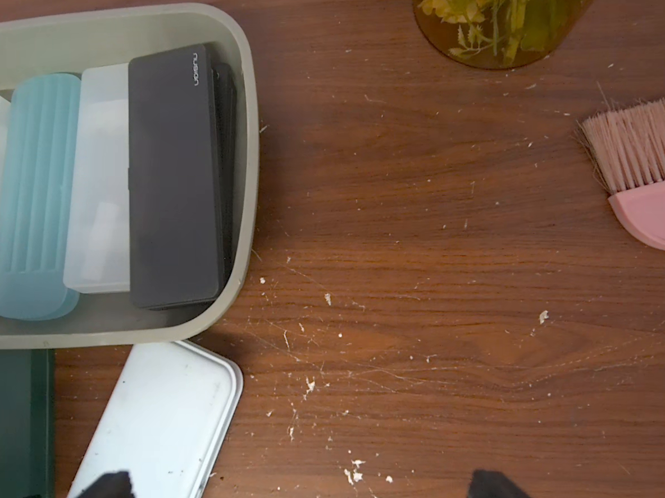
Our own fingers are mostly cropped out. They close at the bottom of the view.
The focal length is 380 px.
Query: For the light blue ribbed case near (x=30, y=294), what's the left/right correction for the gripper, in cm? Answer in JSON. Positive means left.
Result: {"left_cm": 21.8}
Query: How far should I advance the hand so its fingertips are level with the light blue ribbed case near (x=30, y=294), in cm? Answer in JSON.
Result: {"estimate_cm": 22.2}
